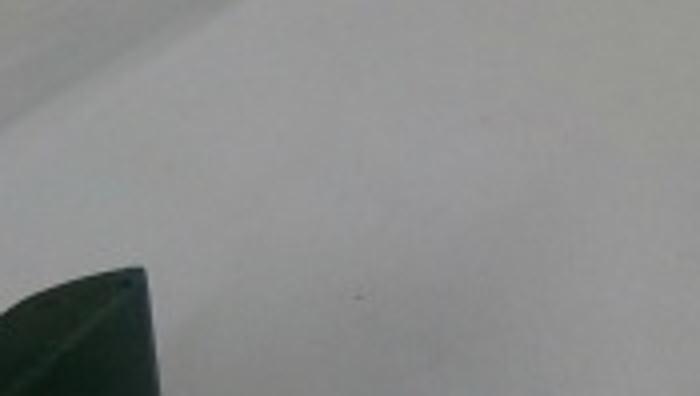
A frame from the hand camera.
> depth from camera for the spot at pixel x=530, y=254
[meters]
0.158 m.
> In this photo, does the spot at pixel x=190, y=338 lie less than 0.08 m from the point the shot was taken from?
No.
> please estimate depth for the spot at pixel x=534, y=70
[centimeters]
19.2 cm.
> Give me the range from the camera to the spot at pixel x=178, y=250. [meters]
0.161 m.
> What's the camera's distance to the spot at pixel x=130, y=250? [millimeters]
161 mm.
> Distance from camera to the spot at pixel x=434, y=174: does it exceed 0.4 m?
No.
